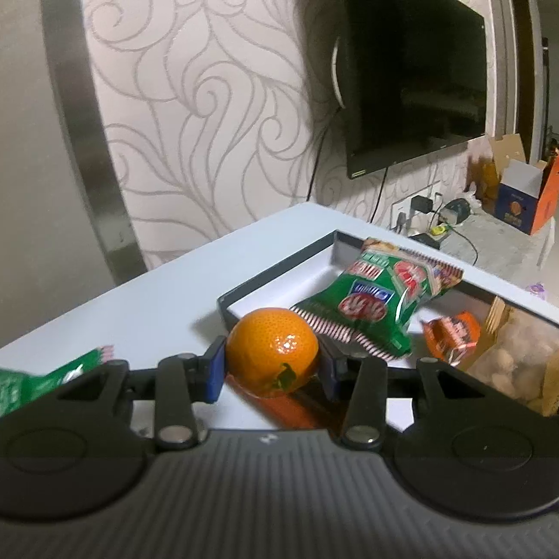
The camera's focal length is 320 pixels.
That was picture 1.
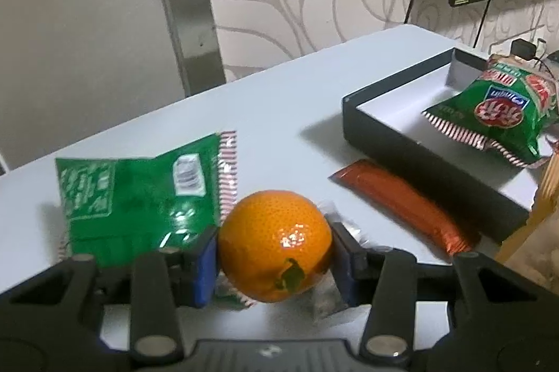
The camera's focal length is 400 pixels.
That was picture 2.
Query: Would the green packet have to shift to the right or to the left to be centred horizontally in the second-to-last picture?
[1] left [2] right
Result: [1]
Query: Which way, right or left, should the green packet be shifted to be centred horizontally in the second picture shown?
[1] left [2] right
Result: [2]
